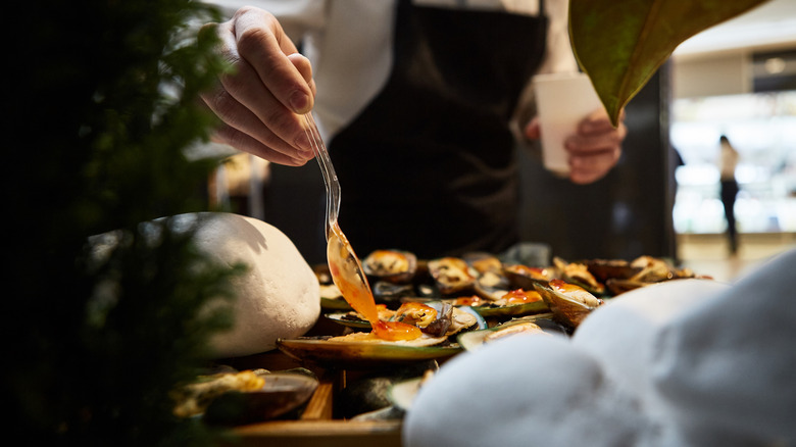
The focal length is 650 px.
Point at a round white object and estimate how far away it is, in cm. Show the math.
Position in the image: (261, 284)
Edges: (232, 213), (282, 337)
Apparent span = sqrt((282 - 232)**2 + (337 - 213)**2) = 134 px
Physical span ~ 8.1 cm
Distance from the camera = focal length * physical span / apparent span = 650 * 8.1 / 134 = 39.3 cm
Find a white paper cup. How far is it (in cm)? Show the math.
Position in the image: (561, 113)
Edges: (551, 170), (568, 73)
Apparent span = sqrt((568 - 551)**2 + (170 - 73)**2) = 98 px
Physical span ~ 8.9 cm
Distance from the camera = focal length * physical span / apparent span = 650 * 8.9 / 98 = 59.0 cm
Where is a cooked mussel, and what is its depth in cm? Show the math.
Position in the image: (567, 301)
Edges: (534, 286), (590, 311)
Apparent span = sqrt((590 - 534)**2 + (311 - 286)**2) = 61 px
Physical span ~ 3.6 cm
Distance from the camera = focal length * physical span / apparent span = 650 * 3.6 / 61 = 38.4 cm
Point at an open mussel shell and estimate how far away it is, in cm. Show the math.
Position in the image: (362, 351)
Edges: (277, 347), (460, 351)
Apparent span = sqrt((460 - 277)**2 + (351 - 347)**2) = 183 px
Physical span ~ 9.5 cm
Distance from the camera = focal length * physical span / apparent span = 650 * 9.5 / 183 = 33.7 cm
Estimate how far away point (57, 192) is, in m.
0.235
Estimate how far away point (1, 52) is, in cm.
22.5
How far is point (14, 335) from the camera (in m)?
0.231
